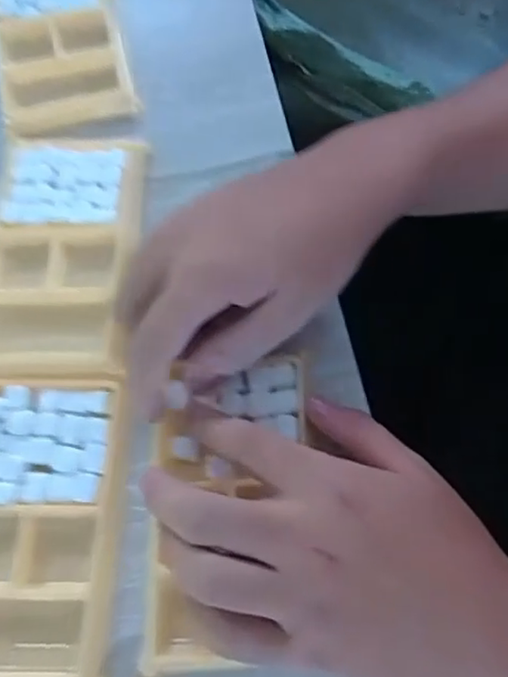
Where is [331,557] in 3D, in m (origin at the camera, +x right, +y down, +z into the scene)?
(0.030, 0.082, 0.233)

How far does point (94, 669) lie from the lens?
0.892 ft

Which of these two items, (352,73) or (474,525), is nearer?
(474,525)

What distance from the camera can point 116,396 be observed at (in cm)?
29.8

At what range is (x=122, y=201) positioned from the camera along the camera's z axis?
12.69 inches

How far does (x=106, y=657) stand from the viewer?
0.274 m

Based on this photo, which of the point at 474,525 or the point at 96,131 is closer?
the point at 474,525

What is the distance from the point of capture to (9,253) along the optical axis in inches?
12.49

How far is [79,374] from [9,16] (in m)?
0.228

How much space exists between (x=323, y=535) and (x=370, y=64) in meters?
0.355

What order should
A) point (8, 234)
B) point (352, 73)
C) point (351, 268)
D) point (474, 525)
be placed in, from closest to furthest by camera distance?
1. point (474, 525)
2. point (351, 268)
3. point (8, 234)
4. point (352, 73)

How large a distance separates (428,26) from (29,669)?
0.655 metres

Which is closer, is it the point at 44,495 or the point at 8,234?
the point at 44,495

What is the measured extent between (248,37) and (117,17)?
81 mm

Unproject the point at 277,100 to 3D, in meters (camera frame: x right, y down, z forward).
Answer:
(0.014, -0.140, 0.341)

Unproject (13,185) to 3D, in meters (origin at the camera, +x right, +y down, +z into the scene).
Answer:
(-0.127, -0.083, 0.330)

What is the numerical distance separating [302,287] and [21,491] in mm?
155

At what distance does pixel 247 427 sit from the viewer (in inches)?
10.23

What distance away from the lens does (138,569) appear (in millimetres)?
284

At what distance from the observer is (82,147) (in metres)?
0.335

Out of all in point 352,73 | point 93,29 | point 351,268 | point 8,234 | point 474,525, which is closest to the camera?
point 474,525

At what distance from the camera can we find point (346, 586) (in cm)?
23.2
